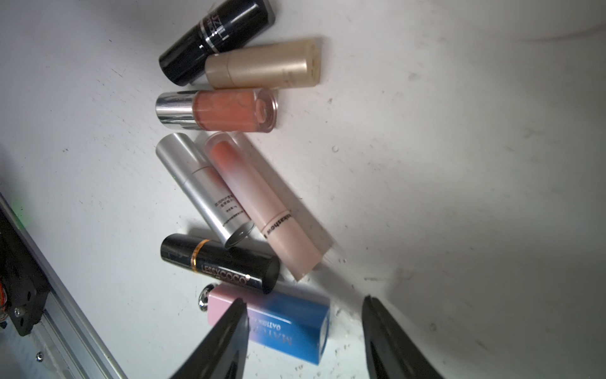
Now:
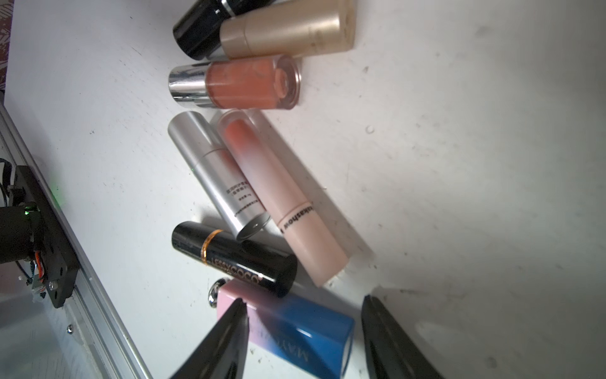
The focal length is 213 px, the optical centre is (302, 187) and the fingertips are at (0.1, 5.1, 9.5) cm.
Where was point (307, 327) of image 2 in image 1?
[291, 317]
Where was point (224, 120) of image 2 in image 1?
[210, 141]
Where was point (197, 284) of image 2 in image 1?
[184, 292]
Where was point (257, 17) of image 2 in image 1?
[239, 57]
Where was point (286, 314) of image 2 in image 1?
[272, 308]
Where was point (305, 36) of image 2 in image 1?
[280, 75]
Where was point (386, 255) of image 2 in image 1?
[352, 250]
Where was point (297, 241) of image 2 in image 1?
[278, 244]
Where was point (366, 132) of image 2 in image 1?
[332, 151]
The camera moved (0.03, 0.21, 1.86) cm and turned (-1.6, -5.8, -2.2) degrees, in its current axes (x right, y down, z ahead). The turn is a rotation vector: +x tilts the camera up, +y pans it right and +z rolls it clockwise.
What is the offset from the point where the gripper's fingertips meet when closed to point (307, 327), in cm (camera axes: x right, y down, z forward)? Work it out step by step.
In image 1: (291, 317)
Lens distortion: small
With the camera's turn undone = (291, 317) rotated by (1.6, 5.8, 2.2) degrees = (308, 309)
Parallax in y = 309 - 327 = -18 px
Pixels from centre = 309 - 187 = 122 px
Depth = (focal length × move down - pixels from centre × move ahead) / parallax = (213 × 0.21 - 122 × 1.86) / (-18) = (44.73 - 226.92) / (-18) = -182.19 / (-18) = 10.1 cm
Right of the camera ≈ 0.2 cm
Down from the camera ≈ 6.2 cm
From the fingertips = (right, down, depth) - fingertips = (0.2, 6.2, 10.1) - (0.1, 5.1, 9.5) = (0.1, 1.1, 0.6) cm
Would closing now pinch that exact spot? maybe
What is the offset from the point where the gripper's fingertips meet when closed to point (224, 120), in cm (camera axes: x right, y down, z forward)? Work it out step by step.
In image 1: (210, 141)
Lens distortion: small, but non-square pixels can throw off triangulation
Estimated depth ≈ 11.3 cm
Right of the camera ≈ -4.2 cm
Down from the camera ≈ -3.3 cm
From the fingertips = (right, down, depth) - fingertips = (-4.2, -3.3, 11.3) - (0.1, 5.1, 9.5) = (-4.3, -8.4, 1.8) cm
Would closing now pinch that exact spot? no
